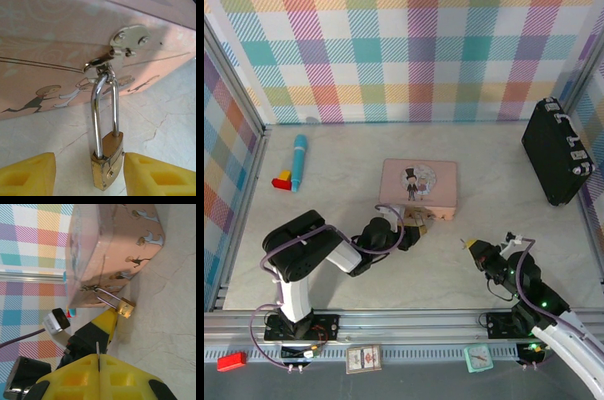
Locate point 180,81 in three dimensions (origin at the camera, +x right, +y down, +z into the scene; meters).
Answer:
(0.129, -0.026, 0.279)

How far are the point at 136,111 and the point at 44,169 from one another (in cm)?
12.3

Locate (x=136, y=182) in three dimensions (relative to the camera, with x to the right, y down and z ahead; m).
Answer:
(0.016, 0.036, 0.073)

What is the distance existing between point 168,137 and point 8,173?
0.533ft

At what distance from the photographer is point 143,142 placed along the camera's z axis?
0.160 metres

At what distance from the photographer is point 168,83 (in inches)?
9.83

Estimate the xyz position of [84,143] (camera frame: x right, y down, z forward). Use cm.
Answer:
(-1.0, 3.3, 12.3)

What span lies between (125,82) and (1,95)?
0.085 m

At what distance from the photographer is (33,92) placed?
82mm

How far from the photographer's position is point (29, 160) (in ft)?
0.254

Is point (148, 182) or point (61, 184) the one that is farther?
point (61, 184)

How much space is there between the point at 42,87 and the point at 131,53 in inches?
1.72

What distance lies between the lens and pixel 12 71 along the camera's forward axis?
61mm

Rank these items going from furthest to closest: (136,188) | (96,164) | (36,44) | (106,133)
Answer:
(106,133)
(96,164)
(136,188)
(36,44)

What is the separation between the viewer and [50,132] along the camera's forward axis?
0.370ft

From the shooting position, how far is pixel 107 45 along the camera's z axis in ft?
0.220

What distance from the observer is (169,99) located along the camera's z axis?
230mm

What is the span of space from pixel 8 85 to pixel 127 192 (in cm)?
7.7

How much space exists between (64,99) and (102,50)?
50mm

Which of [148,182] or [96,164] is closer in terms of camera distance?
[148,182]

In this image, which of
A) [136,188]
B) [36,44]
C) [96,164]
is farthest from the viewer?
[96,164]

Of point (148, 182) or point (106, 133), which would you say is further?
point (106, 133)

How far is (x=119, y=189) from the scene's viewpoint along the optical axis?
12.2 cm
